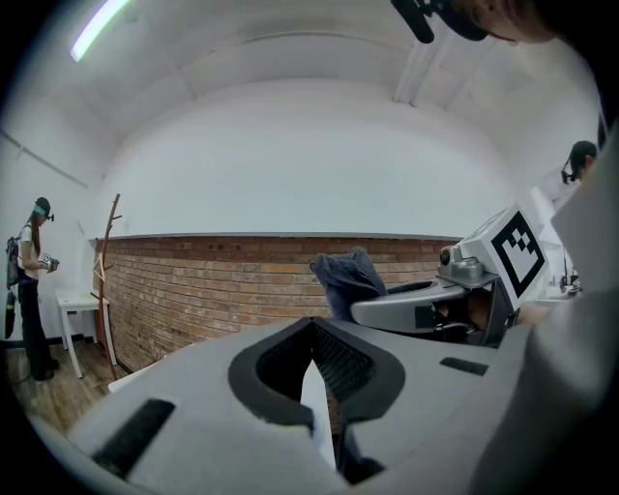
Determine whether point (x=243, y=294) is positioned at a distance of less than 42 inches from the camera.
Yes
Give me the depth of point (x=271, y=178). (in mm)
723 millimetres
